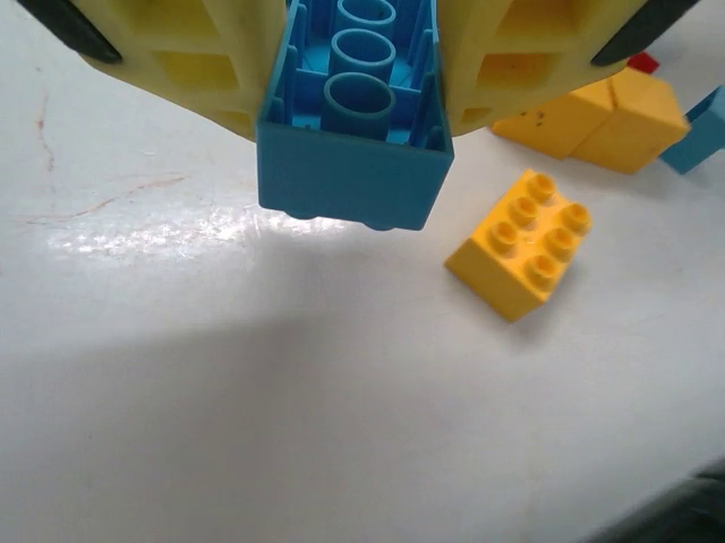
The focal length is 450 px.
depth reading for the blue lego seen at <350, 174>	7.9 centimetres.
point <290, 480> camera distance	11.3 centimetres.
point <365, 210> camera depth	8.6 centimetres.
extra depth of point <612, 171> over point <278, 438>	10.0 centimetres.
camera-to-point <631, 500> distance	14.0 centimetres.
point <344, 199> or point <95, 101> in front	Point <344, 199>.
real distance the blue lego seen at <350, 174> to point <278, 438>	7.4 centimetres.
